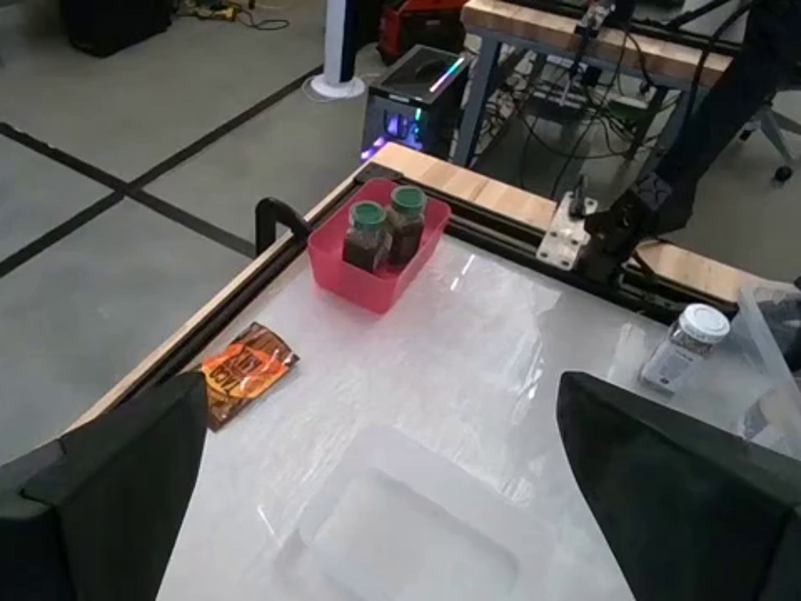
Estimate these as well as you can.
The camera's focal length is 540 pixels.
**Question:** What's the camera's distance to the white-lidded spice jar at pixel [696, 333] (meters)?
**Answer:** 0.569 m.

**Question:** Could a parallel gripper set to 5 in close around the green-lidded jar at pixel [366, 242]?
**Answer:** Yep.

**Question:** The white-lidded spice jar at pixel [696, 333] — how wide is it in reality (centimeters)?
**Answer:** 4.1 cm.

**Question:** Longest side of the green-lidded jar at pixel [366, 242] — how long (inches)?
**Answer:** 3.2 in.

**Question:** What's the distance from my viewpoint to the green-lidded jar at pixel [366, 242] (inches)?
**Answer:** 25.7 in.

